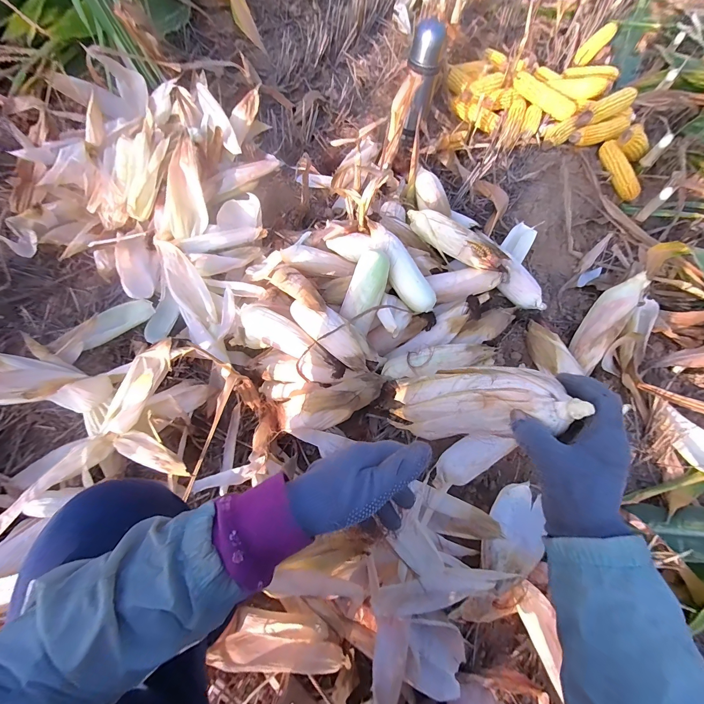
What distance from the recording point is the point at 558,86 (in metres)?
1.07

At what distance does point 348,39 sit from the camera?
1240 millimetres

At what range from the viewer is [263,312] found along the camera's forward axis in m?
0.65

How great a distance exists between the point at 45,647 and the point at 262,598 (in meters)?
0.49

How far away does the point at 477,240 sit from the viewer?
70.4 cm

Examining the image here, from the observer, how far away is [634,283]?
693 millimetres

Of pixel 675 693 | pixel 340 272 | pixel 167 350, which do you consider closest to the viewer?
pixel 675 693

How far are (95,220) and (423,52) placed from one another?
0.98 metres

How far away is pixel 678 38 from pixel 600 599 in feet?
6.15

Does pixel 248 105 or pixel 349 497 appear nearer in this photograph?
pixel 349 497

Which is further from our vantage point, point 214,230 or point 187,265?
point 214,230

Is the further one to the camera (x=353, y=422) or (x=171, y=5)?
(x=171, y=5)

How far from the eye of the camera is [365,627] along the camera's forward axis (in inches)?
20.99

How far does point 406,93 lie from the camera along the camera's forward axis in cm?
84.4

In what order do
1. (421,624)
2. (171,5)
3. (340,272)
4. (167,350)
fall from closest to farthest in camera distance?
(421,624) → (167,350) → (340,272) → (171,5)

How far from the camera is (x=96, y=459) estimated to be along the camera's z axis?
0.61m

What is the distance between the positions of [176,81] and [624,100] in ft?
4.35

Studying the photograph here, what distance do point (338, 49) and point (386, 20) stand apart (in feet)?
1.02

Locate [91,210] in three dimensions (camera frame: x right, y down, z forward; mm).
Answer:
(-642, -349, 803)

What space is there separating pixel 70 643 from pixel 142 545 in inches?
2.19

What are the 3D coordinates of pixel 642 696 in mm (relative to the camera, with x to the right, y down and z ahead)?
(180, 214, 202)

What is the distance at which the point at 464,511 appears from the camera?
0.59m

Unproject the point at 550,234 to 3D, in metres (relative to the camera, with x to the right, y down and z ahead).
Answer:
(0.542, -0.320, 0.892)
